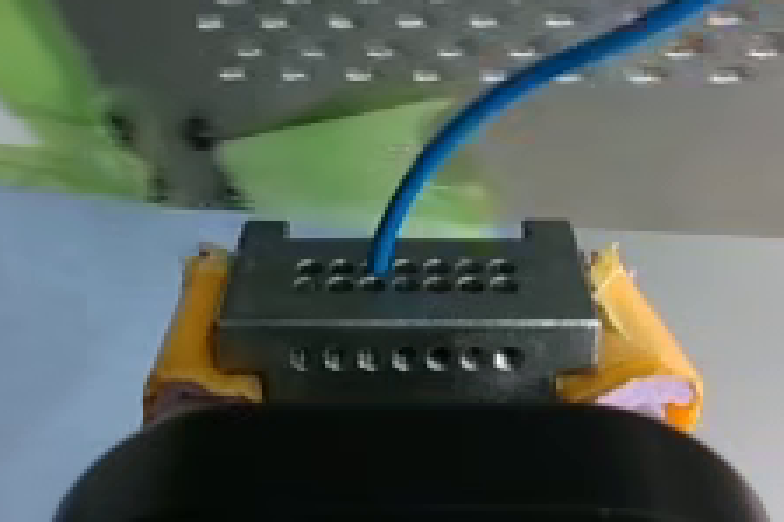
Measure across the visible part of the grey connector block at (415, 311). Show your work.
Physical size ~ 4.0 cm
Endpoints: (218, 311), (596, 311)
Size in the image = 596 - 218 = 378 px
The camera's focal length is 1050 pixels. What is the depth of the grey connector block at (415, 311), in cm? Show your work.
Distance = focal length * physical size / size in the image = 1050 * 4.0 / 378 = 11.1 cm
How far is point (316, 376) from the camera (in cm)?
11.2
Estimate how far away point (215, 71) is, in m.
0.32
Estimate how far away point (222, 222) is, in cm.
38.4
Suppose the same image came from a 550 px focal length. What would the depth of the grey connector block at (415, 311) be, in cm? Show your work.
Distance = focal length * physical size / size in the image = 550 * 4.0 / 378 = 5.8 cm
